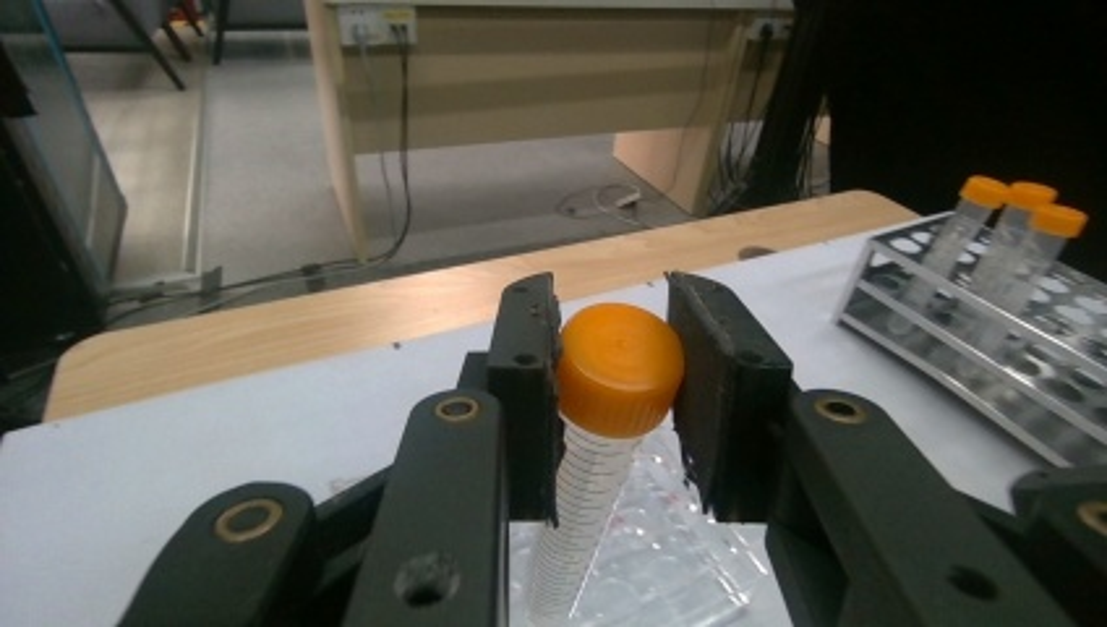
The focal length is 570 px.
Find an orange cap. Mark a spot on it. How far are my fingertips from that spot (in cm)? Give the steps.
Where the fingertips would meet: at (603, 323), depth ≈ 11.2 cm
Orange cap: at (620, 367), depth ≈ 9.3 cm
Ahead = object depth − fingertip depth = 9.3 − 11.2 = -1.9 cm
Right of the fingertips ≈ 0.1 cm
Down from the fingertips ≈ 0.7 cm
Distance = √(ahead² + right² + down²) = √((-1.9)² + 0.1² + 0.7²) = 2.0 cm
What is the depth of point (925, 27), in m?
1.16
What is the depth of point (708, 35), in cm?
160.7
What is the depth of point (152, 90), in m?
2.74
